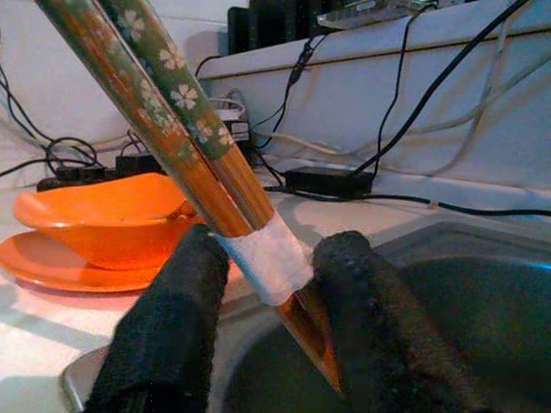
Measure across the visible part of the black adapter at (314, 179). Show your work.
Actual size ≈ 14.0 cm
Opposite edges: (283, 176), (371, 187)
Apparent size = √((371 − 283)² + (187 − 176)²) = 89 px
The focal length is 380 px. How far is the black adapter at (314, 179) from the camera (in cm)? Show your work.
Distance = focal length × actual size / apparent size = 380 × 14.0 / 89 = 59.8 cm
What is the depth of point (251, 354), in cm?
23.2
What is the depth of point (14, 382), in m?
0.21
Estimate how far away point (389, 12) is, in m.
0.45
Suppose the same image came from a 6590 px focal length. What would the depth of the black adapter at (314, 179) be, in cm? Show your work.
Distance = focal length × actual size / apparent size = 6590 × 14.0 / 89 = 1036.6 cm
